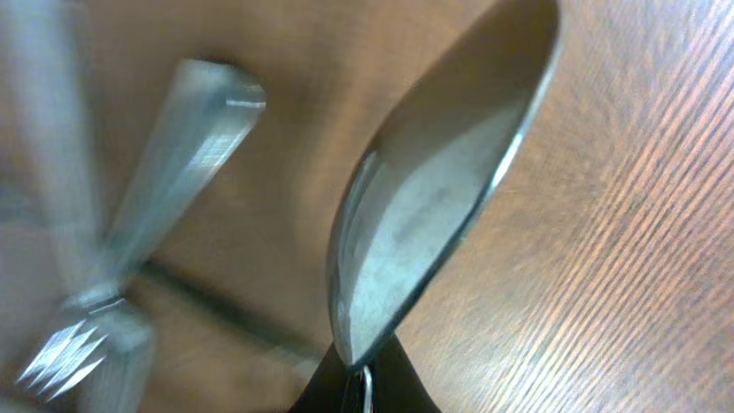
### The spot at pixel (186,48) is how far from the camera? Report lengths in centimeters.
11.0 centimeters

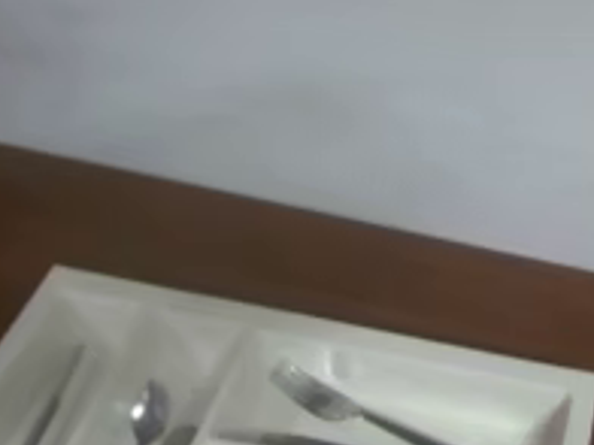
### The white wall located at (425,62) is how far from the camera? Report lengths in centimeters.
74.4 centimeters

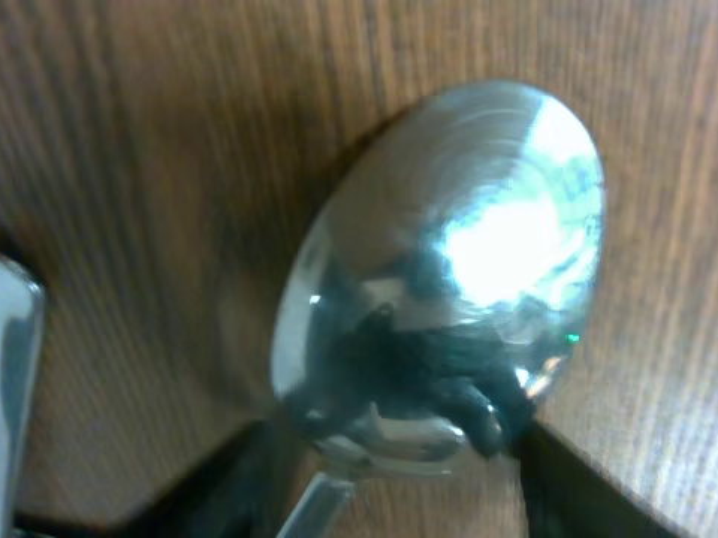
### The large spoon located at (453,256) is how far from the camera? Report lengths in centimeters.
6.9 centimeters

